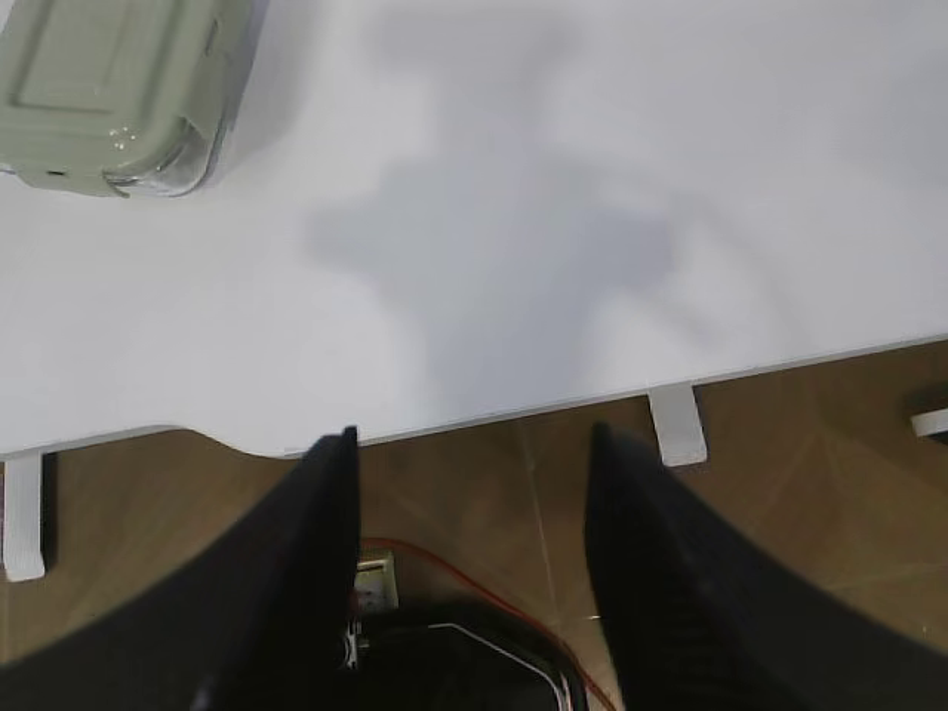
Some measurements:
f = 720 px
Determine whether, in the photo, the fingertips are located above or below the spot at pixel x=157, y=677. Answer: The fingertips appear above the spot at pixel x=157, y=677 in the photo.
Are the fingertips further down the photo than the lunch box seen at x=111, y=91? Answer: Yes.
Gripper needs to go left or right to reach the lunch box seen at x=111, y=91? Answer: Pretty sure it's left.
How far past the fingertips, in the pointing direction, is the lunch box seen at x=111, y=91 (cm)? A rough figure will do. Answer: Approximately 23 centimetres.
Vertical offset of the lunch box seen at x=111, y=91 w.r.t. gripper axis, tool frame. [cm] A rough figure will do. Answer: Target offset 4 centimetres up.
